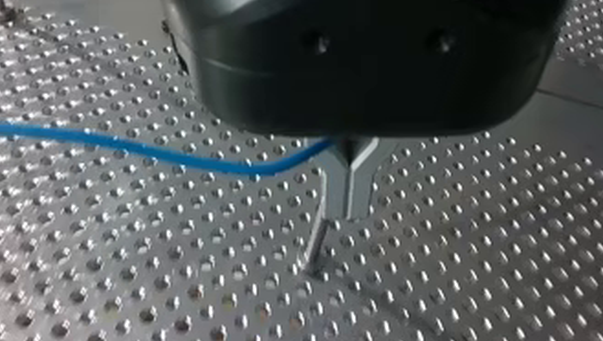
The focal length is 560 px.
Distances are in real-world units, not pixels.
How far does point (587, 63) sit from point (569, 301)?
0.263 m

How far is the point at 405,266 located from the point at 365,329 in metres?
0.051

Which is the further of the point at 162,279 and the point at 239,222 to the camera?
the point at 239,222

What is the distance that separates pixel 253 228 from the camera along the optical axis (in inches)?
13.77

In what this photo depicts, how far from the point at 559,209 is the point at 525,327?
0.104 m

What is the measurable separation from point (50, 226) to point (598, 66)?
0.477m

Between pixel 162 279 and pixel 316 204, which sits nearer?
pixel 162 279

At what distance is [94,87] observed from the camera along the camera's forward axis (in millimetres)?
407

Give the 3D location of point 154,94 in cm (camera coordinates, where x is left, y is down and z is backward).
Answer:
(10.9, -5.6, -41.4)

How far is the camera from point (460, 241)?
1.204 ft

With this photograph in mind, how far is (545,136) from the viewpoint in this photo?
1.460 ft

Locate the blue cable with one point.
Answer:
(120, 143)

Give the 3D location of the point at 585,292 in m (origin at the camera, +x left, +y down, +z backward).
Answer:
(-0.181, 0.078, -0.356)

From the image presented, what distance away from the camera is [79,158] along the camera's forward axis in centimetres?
36.2

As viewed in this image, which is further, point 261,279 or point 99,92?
point 99,92

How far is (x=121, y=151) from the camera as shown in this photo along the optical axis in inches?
14.61

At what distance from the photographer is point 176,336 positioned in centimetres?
30.2

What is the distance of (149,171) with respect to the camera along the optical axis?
36.5 centimetres
